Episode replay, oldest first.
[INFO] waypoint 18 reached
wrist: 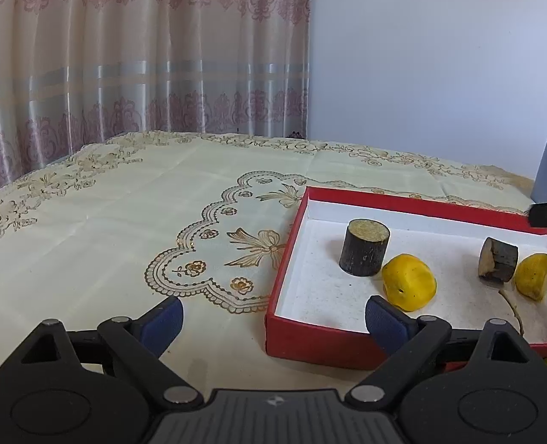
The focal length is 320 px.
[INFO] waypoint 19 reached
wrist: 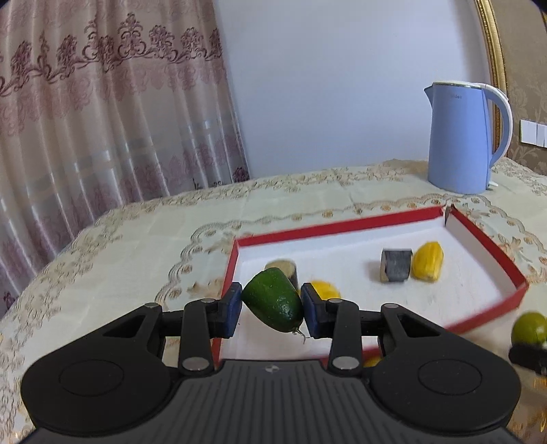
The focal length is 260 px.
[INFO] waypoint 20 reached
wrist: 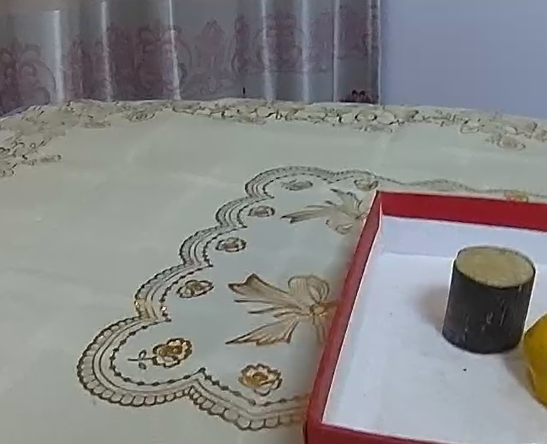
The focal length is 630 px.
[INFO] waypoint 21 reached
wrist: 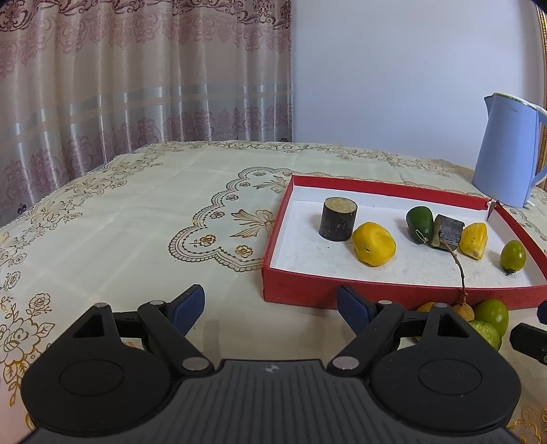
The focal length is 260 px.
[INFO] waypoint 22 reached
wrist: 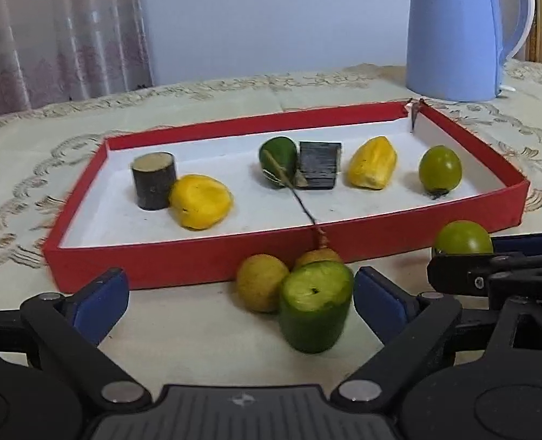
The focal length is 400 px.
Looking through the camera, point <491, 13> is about 18.1 in away.
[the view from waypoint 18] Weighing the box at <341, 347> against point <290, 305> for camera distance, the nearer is the box at <341, 347>.
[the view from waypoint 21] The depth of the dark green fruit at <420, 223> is 9.6 in.
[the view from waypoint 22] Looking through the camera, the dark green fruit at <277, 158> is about 12.4 in away.
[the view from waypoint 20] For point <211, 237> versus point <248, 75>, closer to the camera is point <211, 237>.
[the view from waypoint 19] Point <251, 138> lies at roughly 52.4 in from the camera.
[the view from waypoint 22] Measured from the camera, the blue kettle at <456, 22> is 18.6 in away.
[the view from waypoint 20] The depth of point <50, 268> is 13.7 in.
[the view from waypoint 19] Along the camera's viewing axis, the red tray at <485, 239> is 9.4 in out.
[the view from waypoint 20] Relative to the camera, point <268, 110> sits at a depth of 25.6 in.
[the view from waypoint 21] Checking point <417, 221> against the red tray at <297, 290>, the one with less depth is the red tray at <297, 290>.
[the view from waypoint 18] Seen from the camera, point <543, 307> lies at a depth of 7.9 in.
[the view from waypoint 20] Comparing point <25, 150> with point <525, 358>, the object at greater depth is point <25, 150>.
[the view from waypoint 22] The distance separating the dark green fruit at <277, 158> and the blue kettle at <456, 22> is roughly 14.7 in.
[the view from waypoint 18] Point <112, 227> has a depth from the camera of 12.0 in.
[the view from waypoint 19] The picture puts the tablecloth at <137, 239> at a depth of 18.7 in.
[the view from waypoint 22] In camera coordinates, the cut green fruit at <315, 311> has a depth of 6.7 in.
